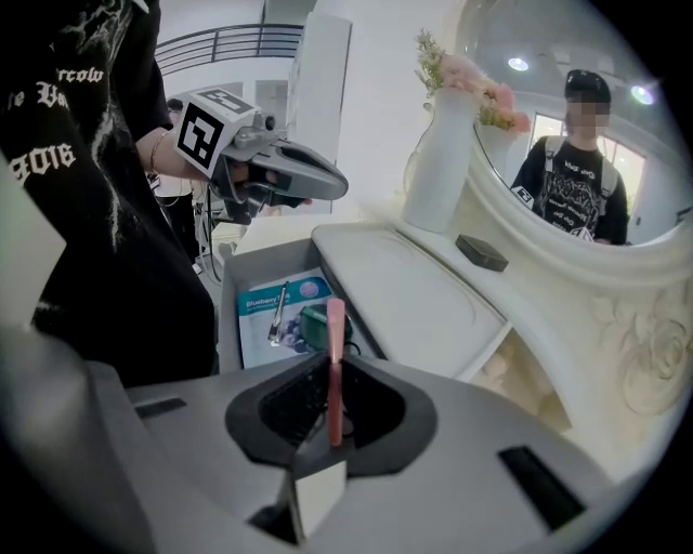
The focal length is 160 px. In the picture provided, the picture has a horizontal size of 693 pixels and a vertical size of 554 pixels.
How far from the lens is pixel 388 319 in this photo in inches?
5.05

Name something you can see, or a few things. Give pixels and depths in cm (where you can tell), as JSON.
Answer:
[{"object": "open drawer", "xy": [234, 285], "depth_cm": 19.2}, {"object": "slim pink makeup stick", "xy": [336, 335]}, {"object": "blue printed card", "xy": [264, 313], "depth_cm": 17.1}]

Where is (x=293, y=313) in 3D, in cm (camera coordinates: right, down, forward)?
(-5.3, 4.0, 17.6)

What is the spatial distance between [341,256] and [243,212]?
139mm

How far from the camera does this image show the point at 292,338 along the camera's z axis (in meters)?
0.15

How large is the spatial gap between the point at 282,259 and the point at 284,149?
0.14m

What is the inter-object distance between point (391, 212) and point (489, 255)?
0.21 m

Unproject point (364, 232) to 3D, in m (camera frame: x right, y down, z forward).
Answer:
(0.037, -0.074, 0.258)

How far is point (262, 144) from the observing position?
13.5 centimetres

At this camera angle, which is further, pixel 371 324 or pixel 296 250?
pixel 296 250

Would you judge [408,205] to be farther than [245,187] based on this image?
Yes

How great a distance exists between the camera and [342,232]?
243mm

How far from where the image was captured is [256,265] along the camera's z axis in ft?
0.68

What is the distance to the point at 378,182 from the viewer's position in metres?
0.53

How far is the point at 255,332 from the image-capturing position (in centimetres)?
15.2

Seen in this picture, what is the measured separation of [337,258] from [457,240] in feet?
0.64

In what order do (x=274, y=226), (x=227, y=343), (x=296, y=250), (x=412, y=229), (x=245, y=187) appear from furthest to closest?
(x=274, y=226) > (x=412, y=229) > (x=296, y=250) > (x=245, y=187) > (x=227, y=343)

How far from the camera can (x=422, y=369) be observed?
9.6 centimetres
